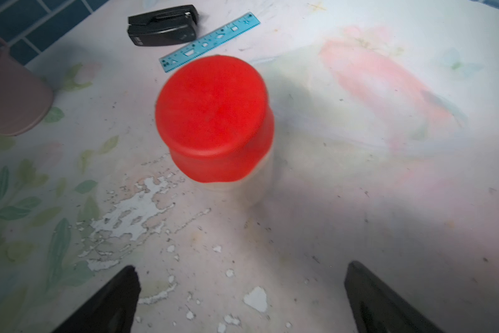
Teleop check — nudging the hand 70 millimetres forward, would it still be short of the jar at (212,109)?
no
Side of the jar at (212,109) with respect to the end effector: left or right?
left
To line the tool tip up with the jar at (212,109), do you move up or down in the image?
up
